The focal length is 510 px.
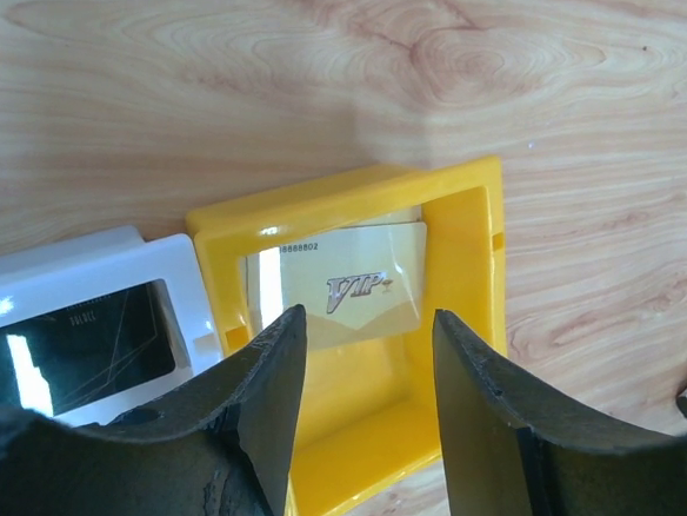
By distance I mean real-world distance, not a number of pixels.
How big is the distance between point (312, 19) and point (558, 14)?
0.16m

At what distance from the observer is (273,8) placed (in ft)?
0.72

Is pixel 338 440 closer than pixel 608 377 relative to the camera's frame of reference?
Yes

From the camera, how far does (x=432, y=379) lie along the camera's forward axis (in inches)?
11.12

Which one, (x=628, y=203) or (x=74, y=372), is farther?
(x=628, y=203)

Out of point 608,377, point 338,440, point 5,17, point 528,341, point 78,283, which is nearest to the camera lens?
point 78,283

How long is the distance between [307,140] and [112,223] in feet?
0.30

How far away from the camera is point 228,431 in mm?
68

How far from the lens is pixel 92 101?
199mm

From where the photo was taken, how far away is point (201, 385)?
3.52 inches

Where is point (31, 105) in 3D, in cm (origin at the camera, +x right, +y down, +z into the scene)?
(-11.3, -5.5, 19.0)

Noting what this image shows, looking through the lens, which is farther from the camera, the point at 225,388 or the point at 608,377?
the point at 608,377

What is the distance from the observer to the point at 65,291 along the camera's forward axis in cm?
13.9

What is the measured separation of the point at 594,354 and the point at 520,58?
242 millimetres

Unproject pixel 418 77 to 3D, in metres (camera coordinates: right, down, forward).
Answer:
(0.039, -0.093, 0.259)

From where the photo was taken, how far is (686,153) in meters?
0.38

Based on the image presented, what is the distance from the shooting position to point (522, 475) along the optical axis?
0.06 m

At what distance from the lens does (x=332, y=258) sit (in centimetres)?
21.0

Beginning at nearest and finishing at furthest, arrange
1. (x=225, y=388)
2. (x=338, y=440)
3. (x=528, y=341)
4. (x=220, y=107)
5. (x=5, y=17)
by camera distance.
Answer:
(x=225, y=388) < (x=5, y=17) < (x=220, y=107) < (x=338, y=440) < (x=528, y=341)

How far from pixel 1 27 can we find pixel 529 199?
0.28 m

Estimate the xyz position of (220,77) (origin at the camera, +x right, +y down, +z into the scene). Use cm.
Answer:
(-5.1, -7.6, 21.7)

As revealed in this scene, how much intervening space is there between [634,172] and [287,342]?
34.5cm

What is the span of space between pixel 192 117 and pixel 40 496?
0.20 meters
